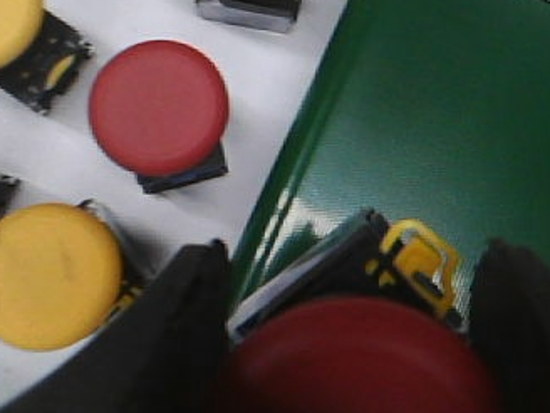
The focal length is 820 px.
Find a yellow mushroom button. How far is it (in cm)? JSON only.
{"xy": [47, 261], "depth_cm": 21.9}
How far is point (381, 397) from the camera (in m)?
0.099
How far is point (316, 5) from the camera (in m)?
0.316
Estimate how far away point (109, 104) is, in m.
0.226
